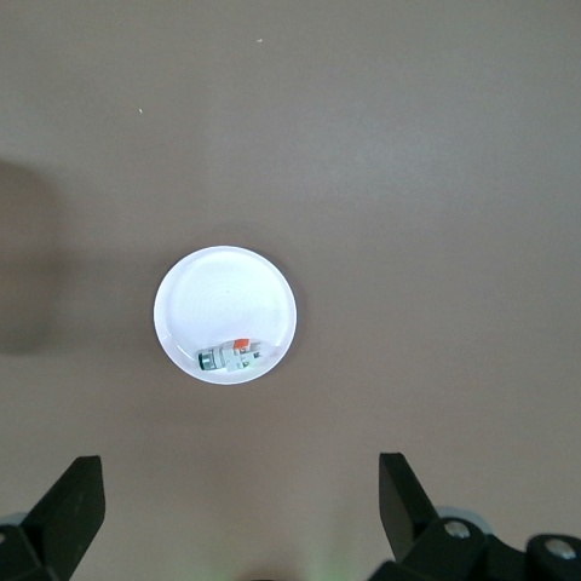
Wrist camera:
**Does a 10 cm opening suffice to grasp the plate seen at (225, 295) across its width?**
no

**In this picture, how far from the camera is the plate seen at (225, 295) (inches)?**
Maybe 24.4 in.

